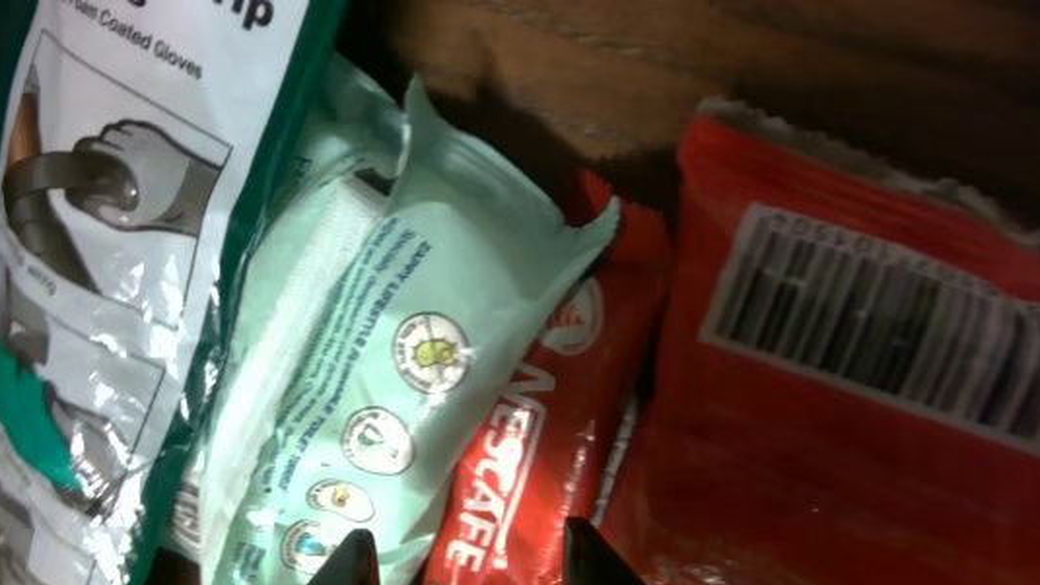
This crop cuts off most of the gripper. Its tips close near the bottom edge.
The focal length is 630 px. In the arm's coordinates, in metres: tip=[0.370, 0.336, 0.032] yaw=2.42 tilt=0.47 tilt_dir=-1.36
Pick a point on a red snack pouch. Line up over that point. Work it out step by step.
Red snack pouch: at (531, 463)
Where the gripper would land: (501, 521)
Gap right in the image ≈ 0.006 m
Gap up in the image ≈ 0.012 m
Image right, in the arm's axes = (cos(yaw), sin(yaw)) = (cos(2.42), sin(2.42)) = (-0.751, 0.661)
Image up, in the arm's axes = (-sin(yaw), cos(yaw)) = (-0.661, -0.751)
Move = gap right · image right + gap up · image up = 0.006 · (-0.751, 0.661) + 0.012 · (-0.661, -0.751) = (-0.012, -0.005) m
Goal = tip + move = (0.370, 0.336) + (-0.012, -0.005) = (0.358, 0.331) m
Distance to move = √((-0.012)² + (-0.005)²) = 0.013 m
Already lined up (within 0.02 m)? 0.013 < 0.02, so yes
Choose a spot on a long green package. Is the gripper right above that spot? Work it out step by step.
Long green package: at (117, 107)
Where the gripper would land: (501, 521)
Gap right in the image ≈ -0.069 m
Gap up in the image ≈ 0.074 m
Image right, in the arm's axes = (cos(yaw), sin(yaw)) = (cos(2.42), sin(2.42)) = (-0.751, 0.661)
Image up, in the arm's axes = (-sin(yaw), cos(yaw)) = (-0.661, -0.751)
Move = gap right · image right + gap up · image up = -0.069 · (-0.751, 0.661) + 0.074 · (-0.661, -0.751) = (0.003, -0.101) m
Goal = tip + move = (0.370, 0.336) + (0.003, -0.101) = (0.373, 0.235) m
Distance to move = √(0.003² + (-0.101)²) = 0.101 m
Lined up (within 0.02 m)? 0.101 ≥ 0.02, so no
